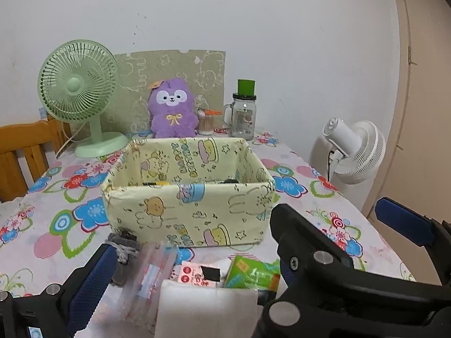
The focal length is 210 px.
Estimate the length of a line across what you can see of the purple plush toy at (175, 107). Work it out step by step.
Real size ~ 13.8 cm
Edge pixels: (148, 110), (195, 106)
Apparent size = sqrt((195 - 148)**2 + (110 - 106)**2) = 47 px
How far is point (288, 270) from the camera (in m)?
0.070
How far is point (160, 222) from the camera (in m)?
0.227
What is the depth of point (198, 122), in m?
0.604
